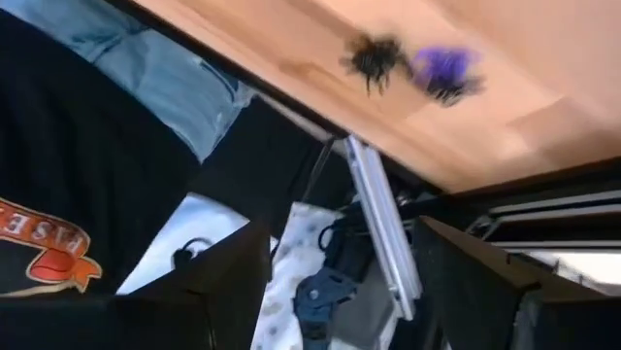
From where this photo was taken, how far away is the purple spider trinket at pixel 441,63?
0.156 m
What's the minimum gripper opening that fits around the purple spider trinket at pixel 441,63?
0.026 m
